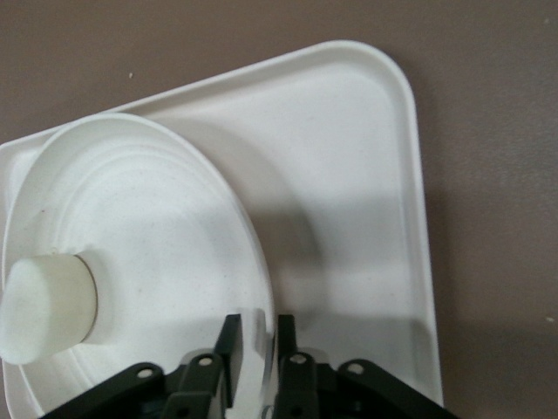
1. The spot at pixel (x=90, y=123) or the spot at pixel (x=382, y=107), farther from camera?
spot at pixel (x=90, y=123)
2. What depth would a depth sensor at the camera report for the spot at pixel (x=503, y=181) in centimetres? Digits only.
12.6
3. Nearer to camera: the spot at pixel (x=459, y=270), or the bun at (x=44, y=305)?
spot at pixel (x=459, y=270)
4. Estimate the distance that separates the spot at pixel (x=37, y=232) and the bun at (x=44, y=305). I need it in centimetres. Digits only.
5.4
